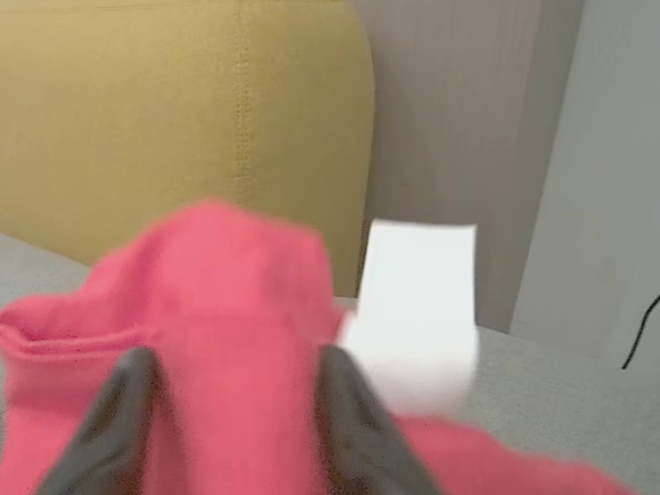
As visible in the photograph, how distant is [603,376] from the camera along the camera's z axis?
0.476 metres

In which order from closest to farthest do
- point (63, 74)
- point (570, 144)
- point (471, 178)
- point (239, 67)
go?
1. point (239, 67)
2. point (63, 74)
3. point (471, 178)
4. point (570, 144)

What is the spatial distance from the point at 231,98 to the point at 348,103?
0.618ft

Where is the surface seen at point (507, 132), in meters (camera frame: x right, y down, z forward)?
(0.218, -0.140, 0.768)

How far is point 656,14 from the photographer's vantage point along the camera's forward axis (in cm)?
86.9

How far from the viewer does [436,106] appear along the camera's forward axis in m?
0.802

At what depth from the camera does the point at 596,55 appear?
0.914 meters

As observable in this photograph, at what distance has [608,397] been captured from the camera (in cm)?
44.6

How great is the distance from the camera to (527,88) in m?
0.745

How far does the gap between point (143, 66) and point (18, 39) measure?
10.46 inches

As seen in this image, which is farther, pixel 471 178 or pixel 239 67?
pixel 471 178

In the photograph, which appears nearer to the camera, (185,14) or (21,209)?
(185,14)

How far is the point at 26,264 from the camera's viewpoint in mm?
655

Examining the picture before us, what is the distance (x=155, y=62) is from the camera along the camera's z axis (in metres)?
0.617

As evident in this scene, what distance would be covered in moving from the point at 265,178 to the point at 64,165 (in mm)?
307

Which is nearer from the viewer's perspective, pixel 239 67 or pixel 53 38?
pixel 239 67

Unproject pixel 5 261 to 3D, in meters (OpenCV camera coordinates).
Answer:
(-0.409, 0.014, 0.652)

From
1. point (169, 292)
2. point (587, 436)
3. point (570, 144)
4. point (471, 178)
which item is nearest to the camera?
point (169, 292)

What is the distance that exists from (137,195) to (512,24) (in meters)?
0.489

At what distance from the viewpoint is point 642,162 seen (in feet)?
3.024

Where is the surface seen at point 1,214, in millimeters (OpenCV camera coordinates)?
(-538, -59, 857)

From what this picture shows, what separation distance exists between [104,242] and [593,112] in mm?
746
